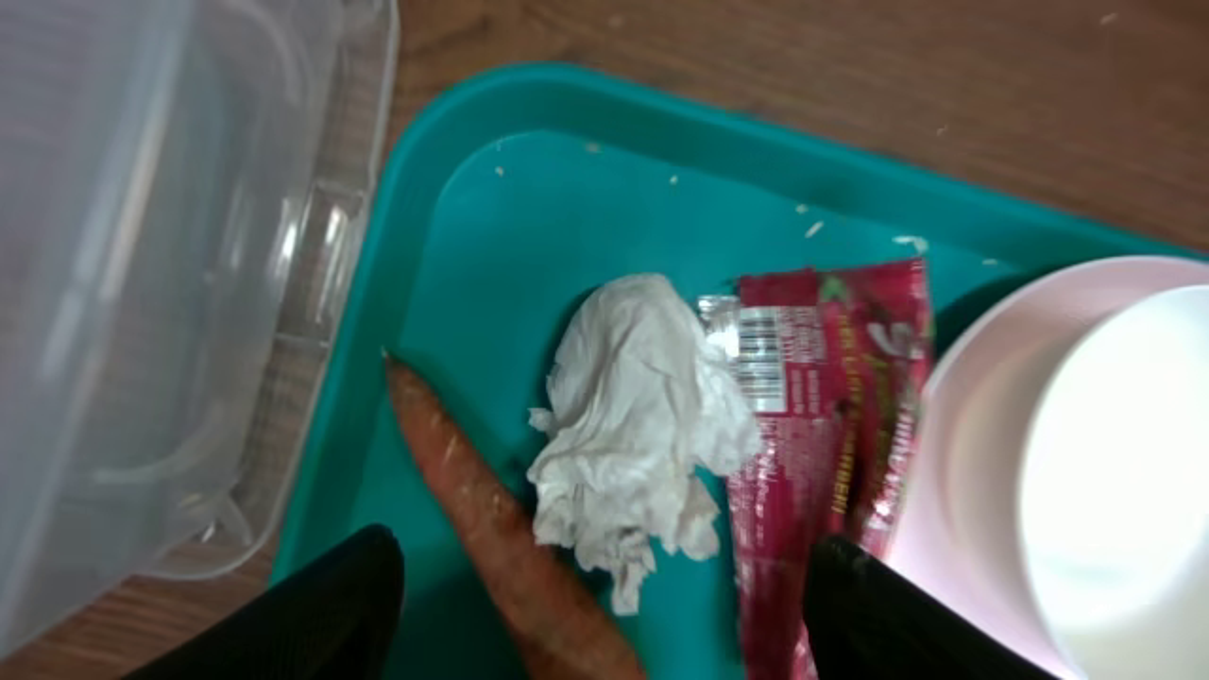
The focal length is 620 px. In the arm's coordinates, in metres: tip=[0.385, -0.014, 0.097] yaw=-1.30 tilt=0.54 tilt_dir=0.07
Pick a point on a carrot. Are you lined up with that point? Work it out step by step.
Carrot: at (573, 645)
Where the gripper would land: (570, 487)
Error right in the image ≈ 0.002 m
Error up in the image ≈ -0.042 m
Image right, in the arm's axes = (cos(yaw), sin(yaw)) = (cos(-1.30), sin(-1.30)) = (0.267, -0.964)
Image up, in the arm's axes = (-sin(yaw), cos(yaw)) = (0.964, 0.267)
Move = error right * image right + error up * image up = 0.002 * (0.267, -0.964) + (-0.042) * (0.964, 0.267) = (-0.040, -0.013) m
Goal = tip + move = (0.385, -0.014) + (-0.040, -0.013) = (0.345, -0.027) m
Length of the move = sqrt((-0.040)^2 + (-0.013)^2) = 0.042 m
Lined up (within 0.02 m)? 0.042 >= 0.02, so no
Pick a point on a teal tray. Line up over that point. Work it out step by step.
Teal tray: at (573, 180)
Where the gripper would land: (570, 487)
Error right in the image ≈ 0.001 m
Error up in the image ≈ 0.092 m
Image right, in the arm's axes = (cos(yaw), sin(yaw)) = (cos(-1.30), sin(-1.30)) = (0.267, -0.964)
Image up, in the arm's axes = (-sin(yaw), cos(yaw)) = (0.964, 0.267)
Move = error right * image right + error up * image up = 0.001 * (0.267, -0.964) + 0.092 * (0.964, 0.267) = (0.089, 0.024) m
Goal = tip + move = (0.385, -0.014) + (0.089, 0.024) = (0.474, 0.010) m
Length of the move = sqrt(0.089^2 + 0.024^2) = 0.092 m
Lined up before the move (within 0.02 m)? 0.092 >= 0.02, so no
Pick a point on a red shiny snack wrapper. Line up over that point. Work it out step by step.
Red shiny snack wrapper: at (834, 361)
Where the gripper would land: (570, 487)
Error right in the image ≈ 0.076 m
Error up in the image ≈ 0.035 m
Image right, in the arm's axes = (cos(yaw), sin(yaw)) = (cos(-1.30), sin(-1.30)) = (0.267, -0.964)
Image up, in the arm's axes = (-sin(yaw), cos(yaw)) = (0.964, 0.267)
Move = error right * image right + error up * image up = 0.076 * (0.267, -0.964) + 0.035 * (0.964, 0.267) = (0.054, -0.064) m
Goal = tip + move = (0.385, -0.014) + (0.054, -0.064) = (0.439, -0.078) m
Length of the move = sqrt(0.054^2 + (-0.064)^2) = 0.084 m
Lined up before the move (within 0.02 m)? 0.084 >= 0.02, so no
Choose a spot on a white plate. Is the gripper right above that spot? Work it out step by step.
White plate: at (1115, 493)
Where the gripper would land: (570, 487)
Error right in the image ≈ 0.183 m
Error up in the image ≈ -0.006 m
Image right, in the arm's axes = (cos(yaw), sin(yaw)) = (cos(-1.30), sin(-1.30)) = (0.267, -0.964)
Image up, in the arm's axes = (-sin(yaw), cos(yaw)) = (0.964, 0.267)
Move = error right * image right + error up * image up = 0.183 * (0.267, -0.964) + (-0.006) * (0.964, 0.267) = (0.043, -0.178) m
Goal = tip + move = (0.385, -0.014) + (0.043, -0.178) = (0.428, -0.192) m
Length of the move = sqrt(0.043^2 + (-0.178)^2) = 0.183 m
Lined up (within 0.02 m)? 0.183 >= 0.02, so no
